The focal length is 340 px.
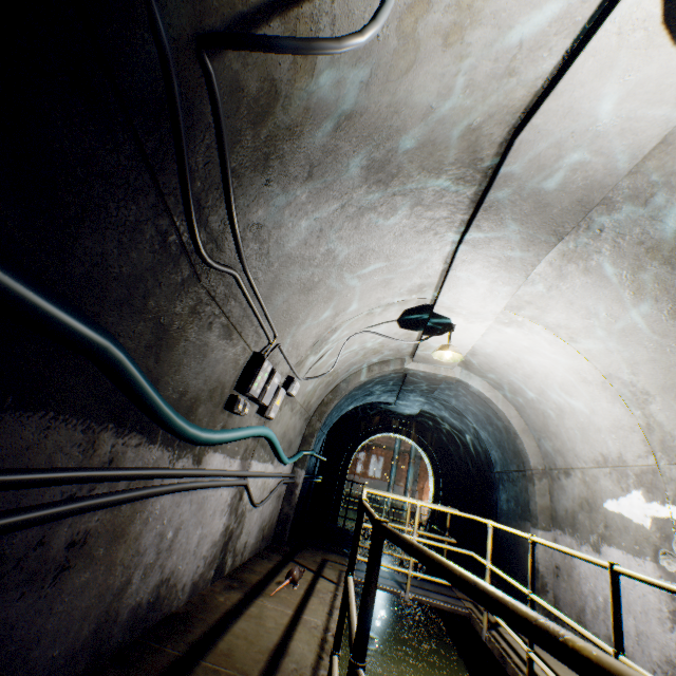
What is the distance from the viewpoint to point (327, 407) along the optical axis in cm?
670

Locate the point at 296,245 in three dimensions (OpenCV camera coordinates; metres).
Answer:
(-0.33, -0.74, 2.70)

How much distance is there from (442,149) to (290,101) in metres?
1.35

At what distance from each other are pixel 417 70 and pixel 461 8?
30 cm

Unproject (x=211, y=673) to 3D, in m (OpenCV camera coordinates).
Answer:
(-0.83, 2.21, 2.23)

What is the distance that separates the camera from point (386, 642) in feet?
18.3

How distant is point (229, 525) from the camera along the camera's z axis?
3791 millimetres

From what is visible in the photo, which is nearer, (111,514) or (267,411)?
(111,514)

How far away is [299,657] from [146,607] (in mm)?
1239

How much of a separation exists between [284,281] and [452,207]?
1.67 meters

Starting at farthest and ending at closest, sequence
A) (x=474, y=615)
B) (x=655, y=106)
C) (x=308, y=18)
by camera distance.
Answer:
(x=474, y=615), (x=655, y=106), (x=308, y=18)

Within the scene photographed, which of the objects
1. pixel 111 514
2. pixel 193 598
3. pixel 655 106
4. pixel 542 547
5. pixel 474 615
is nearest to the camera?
pixel 111 514

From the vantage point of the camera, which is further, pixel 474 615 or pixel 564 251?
pixel 474 615

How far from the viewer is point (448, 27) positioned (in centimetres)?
172

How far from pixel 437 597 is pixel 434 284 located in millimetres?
4746

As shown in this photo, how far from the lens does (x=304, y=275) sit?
10.3ft

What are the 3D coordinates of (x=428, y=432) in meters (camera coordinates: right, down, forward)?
(3.48, 3.64, 13.02)

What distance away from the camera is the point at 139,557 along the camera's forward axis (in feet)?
7.32

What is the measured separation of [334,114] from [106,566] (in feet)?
9.31

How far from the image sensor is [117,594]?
2074mm

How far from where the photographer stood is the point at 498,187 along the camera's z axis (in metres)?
2.71

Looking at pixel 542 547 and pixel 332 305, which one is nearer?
pixel 332 305

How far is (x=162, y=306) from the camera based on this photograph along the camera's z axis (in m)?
1.74
